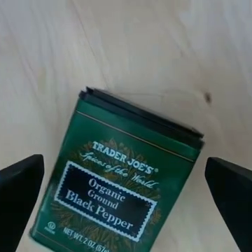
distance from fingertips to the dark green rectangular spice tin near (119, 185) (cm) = 1.5
